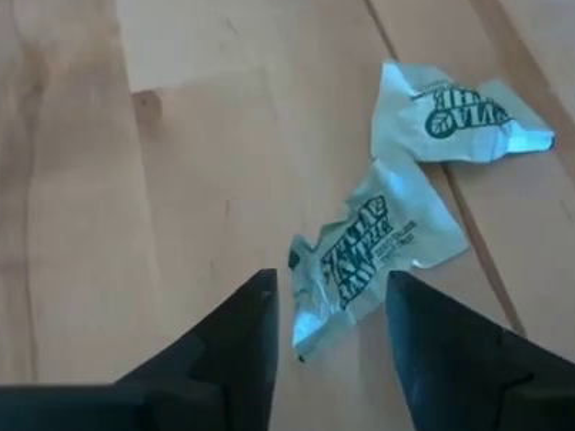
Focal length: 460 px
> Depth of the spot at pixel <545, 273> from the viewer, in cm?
I'd say 12.2 centimeters.
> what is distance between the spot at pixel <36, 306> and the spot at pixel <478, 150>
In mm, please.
126 millimeters or so.
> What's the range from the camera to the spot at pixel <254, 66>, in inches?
Maybe 5.9 inches.
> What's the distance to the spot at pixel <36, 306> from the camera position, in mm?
Somewhere near 121 millimeters.
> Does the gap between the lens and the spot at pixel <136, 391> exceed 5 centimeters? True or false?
False.
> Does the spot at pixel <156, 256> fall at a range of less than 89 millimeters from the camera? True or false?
False.
